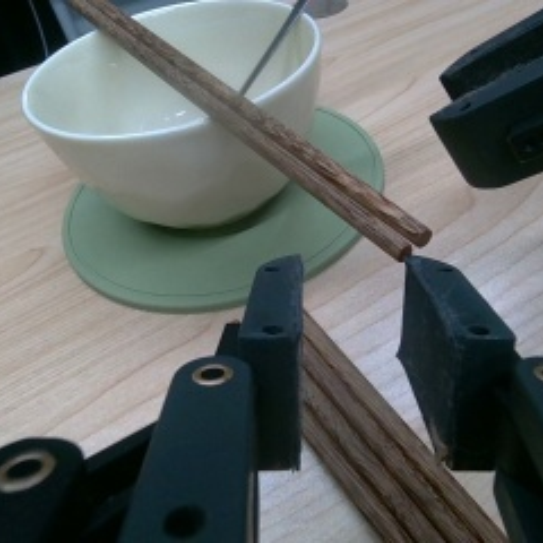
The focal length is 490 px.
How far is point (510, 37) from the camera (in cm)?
13.1
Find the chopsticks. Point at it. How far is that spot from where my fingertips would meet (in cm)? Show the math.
Where the fingertips would meet: at (347, 304), depth ~ 11.4 cm
Chopsticks: at (256, 121), depth ~ 14.4 cm
Ahead = object depth - fingertip depth = 14.4 - 11.4 = 3.0 cm
Right of the fingertips ~ -2.4 cm
Down from the fingertips ~ -5.2 cm
Straight-line distance = sqrt(ahead**2 + right**2 + down**2) = sqrt(3.0**2 + (-2.4)**2 + (-5.2)**2) = 6.5 cm
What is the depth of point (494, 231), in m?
0.206
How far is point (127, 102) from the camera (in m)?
0.243
